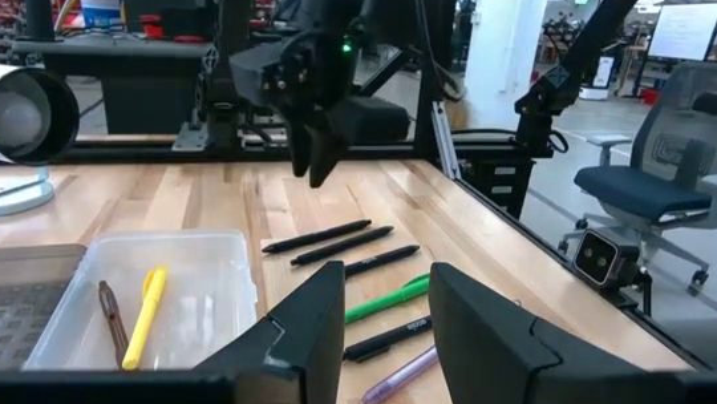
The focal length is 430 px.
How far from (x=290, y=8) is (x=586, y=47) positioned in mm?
592

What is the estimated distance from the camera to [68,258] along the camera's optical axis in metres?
0.394

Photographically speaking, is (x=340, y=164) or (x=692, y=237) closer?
(x=340, y=164)

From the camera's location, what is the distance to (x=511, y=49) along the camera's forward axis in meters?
3.426

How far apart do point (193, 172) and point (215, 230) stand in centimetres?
27.1

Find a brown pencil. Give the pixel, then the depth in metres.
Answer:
[106, 310], 0.339 metres

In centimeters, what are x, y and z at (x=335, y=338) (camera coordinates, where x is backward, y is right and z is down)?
(-8.2, -0.5, 2.6)

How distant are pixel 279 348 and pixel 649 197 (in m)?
2.391

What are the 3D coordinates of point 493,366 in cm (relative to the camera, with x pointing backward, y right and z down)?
(-7.1, 2.2, 2.7)

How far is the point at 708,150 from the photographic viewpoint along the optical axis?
211.1cm

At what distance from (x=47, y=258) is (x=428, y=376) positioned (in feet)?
1.176

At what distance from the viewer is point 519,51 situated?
3444mm

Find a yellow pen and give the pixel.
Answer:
[148,298]

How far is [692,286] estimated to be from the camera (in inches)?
84.95

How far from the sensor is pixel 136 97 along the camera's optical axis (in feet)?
3.762

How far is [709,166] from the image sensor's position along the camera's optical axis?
2.125m

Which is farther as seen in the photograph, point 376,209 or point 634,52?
point 634,52

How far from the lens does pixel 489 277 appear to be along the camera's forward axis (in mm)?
453

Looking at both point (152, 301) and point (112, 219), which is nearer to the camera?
point (152, 301)
